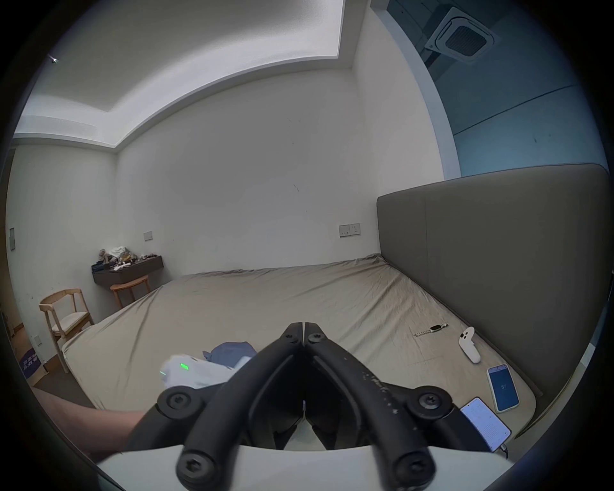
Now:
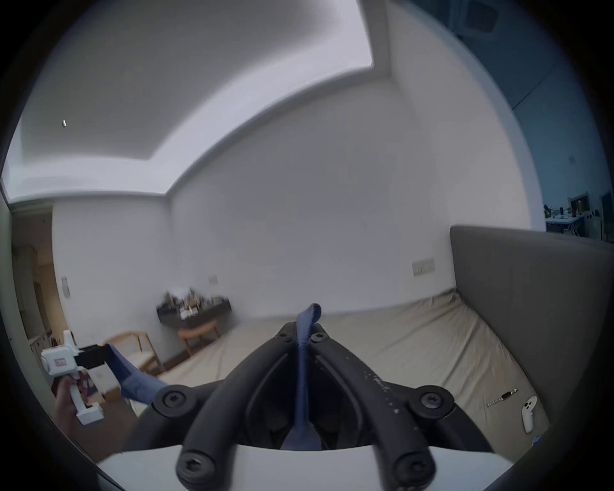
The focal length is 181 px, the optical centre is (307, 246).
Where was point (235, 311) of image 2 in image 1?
[168, 268]
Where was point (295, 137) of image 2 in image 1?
[250, 103]
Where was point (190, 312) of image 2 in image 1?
[123, 265]
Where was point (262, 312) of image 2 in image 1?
[193, 269]
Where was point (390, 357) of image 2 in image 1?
[312, 298]
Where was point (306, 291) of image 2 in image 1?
[236, 246]
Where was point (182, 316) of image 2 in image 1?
[116, 270]
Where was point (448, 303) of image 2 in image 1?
[372, 263]
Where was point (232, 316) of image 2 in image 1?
[165, 273]
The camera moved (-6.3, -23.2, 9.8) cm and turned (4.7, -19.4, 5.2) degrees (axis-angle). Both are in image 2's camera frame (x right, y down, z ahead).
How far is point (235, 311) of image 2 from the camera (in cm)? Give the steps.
Match in image 1: (168, 268)
Lens distortion: too large to triangulate
Depth ≈ 194.7 cm
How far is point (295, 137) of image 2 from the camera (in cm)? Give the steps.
Match in image 1: (250, 103)
Lens distortion: too large to triangulate
Depth ≈ 143.0 cm
